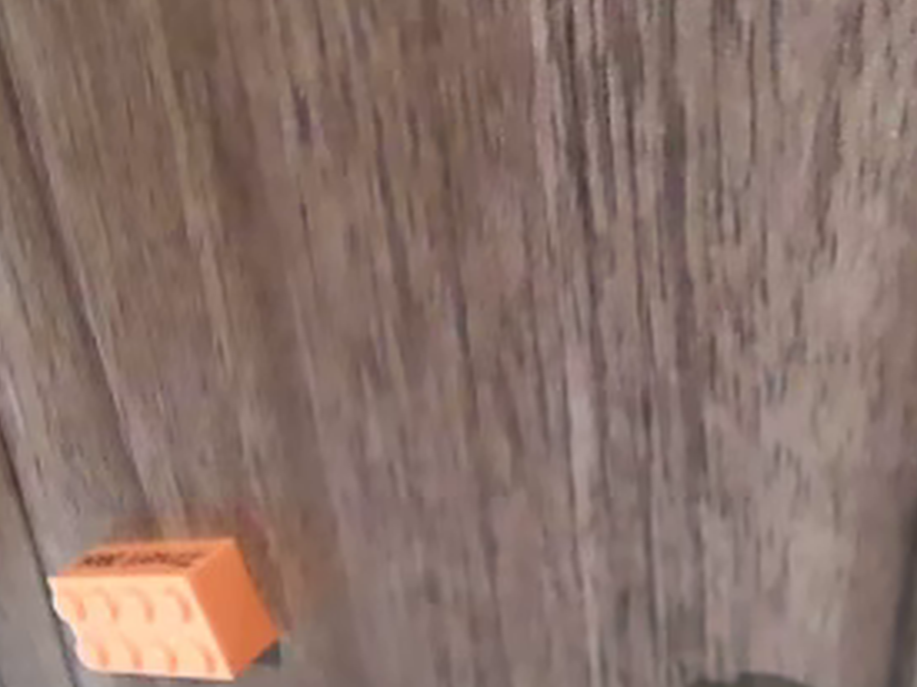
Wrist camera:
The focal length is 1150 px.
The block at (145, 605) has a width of 19 mm.
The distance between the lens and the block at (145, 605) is 167 mm.
